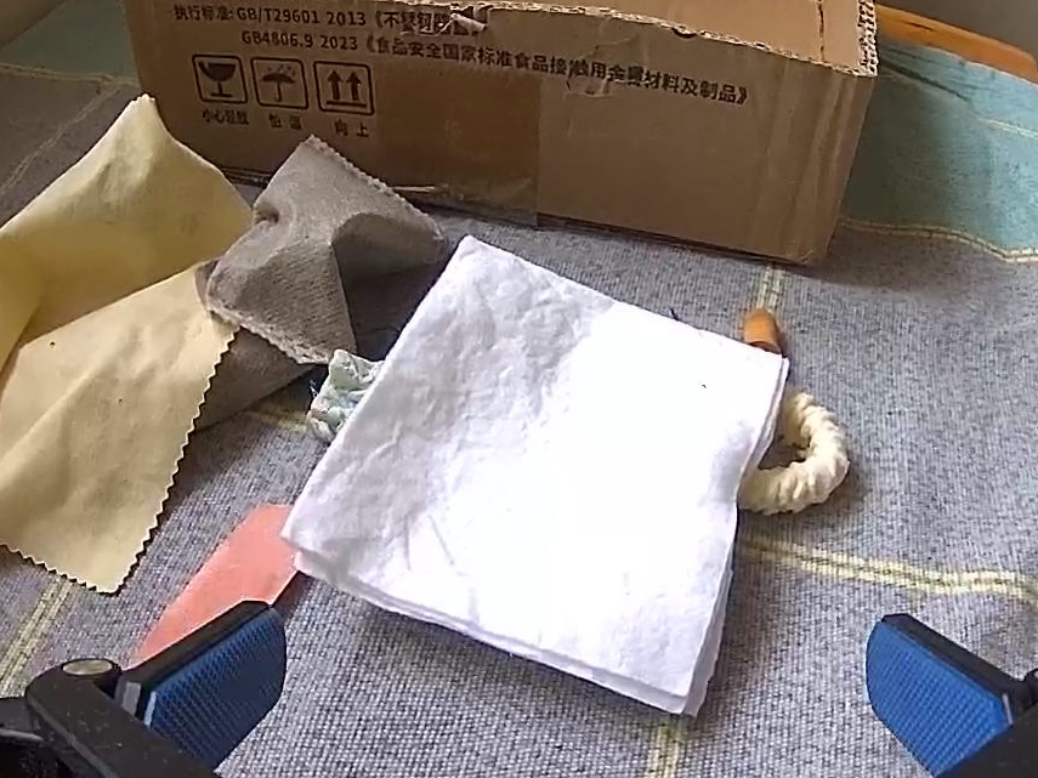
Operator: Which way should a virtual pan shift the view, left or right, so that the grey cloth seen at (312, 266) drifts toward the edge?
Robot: right
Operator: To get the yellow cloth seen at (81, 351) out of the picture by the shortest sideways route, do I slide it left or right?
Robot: left
